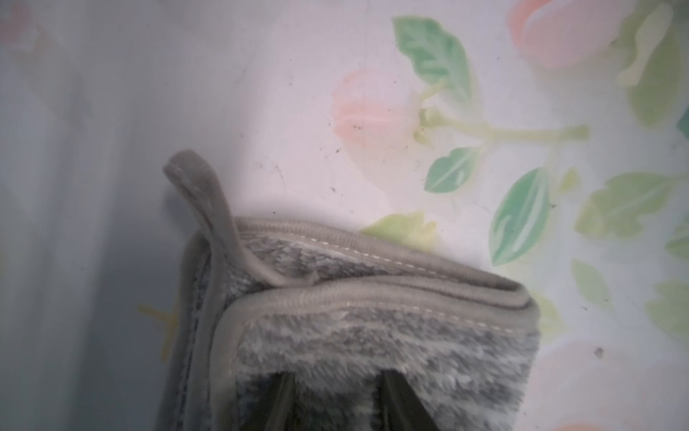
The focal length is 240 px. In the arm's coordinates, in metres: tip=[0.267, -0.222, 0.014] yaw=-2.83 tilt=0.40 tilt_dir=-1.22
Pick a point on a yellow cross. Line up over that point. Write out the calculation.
Yellow cross: at (168, 318)
Spot straight below the gripper: (339, 361)
Gap right in the picture: about -0.067 m
Gap up in the picture: about 0.016 m
Picture right, in the arm's axes = (cos(yaw), sin(yaw)) = (cos(-2.83), sin(-2.83)) = (-0.952, -0.307)
Picture up, in the arm's axes = (-sin(yaw), cos(yaw)) = (0.307, -0.952)
Move = gap right * picture right + gap up * picture up = -0.067 * (-0.952, -0.307) + 0.016 * (0.307, -0.952) = (0.069, 0.005) m
New position = tip + move = (0.267, -0.222) + (0.069, 0.005) = (0.336, -0.217) m
Length of the move = sqrt(0.069^2 + 0.005^2) = 0.069 m
Lined up before the move (within 0.02 m)? 0.069 >= 0.02, so no
